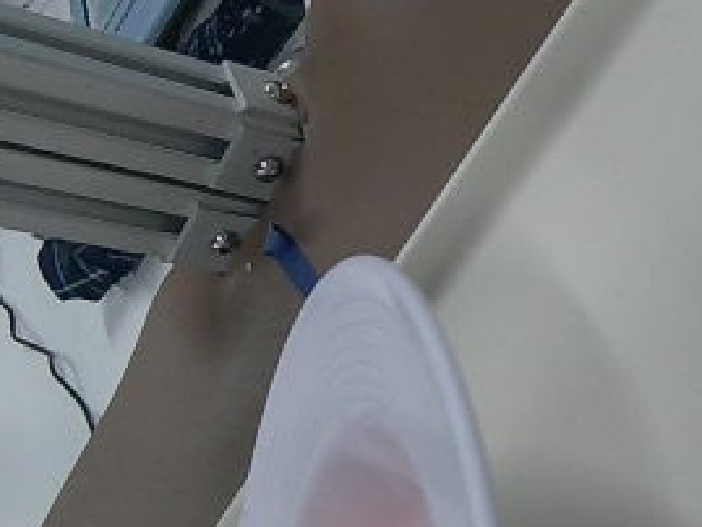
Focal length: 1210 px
[request] Check which of the spot at pixel x=249, y=134 and the spot at pixel x=494, y=353 is farther from the camera.
[reply] spot at pixel x=249, y=134
[request] Can you tell me whether the spot at pixel x=324, y=246 or the spot at pixel x=366, y=436 is closer to the camera?
[reply] spot at pixel x=366, y=436
[request] The spot at pixel x=424, y=142: less than 0.5 metres from camera?
[reply] Yep.
[request] camera to the spot at pixel x=471, y=277 distance pls
Give it in metres. Number only.
[reply] 0.317
